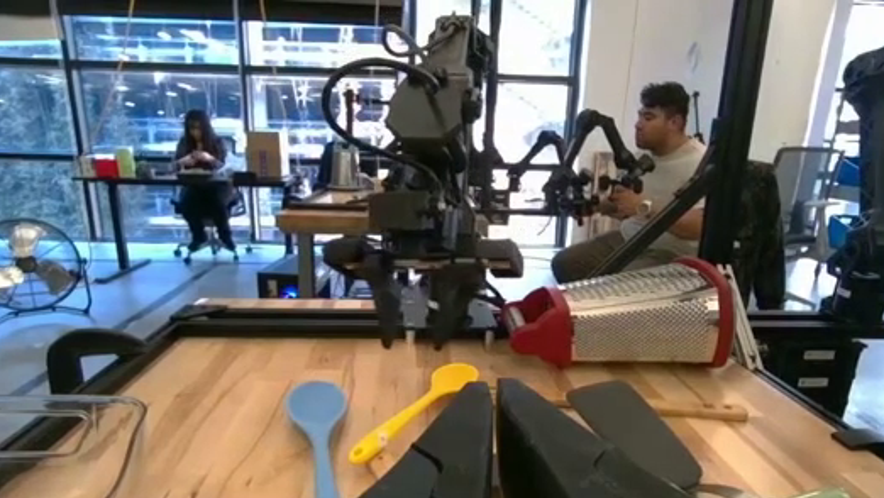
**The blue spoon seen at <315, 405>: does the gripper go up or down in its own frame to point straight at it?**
Down.

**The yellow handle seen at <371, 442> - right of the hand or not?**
No.

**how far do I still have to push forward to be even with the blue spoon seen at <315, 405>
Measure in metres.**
0.360 m.

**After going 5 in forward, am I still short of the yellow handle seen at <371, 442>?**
Yes.

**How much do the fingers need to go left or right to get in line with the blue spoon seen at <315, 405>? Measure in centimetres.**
Left: 13.4 cm.

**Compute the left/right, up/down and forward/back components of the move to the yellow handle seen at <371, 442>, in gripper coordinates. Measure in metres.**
Left: 0.073 m; down: 0.204 m; forward: 0.295 m.

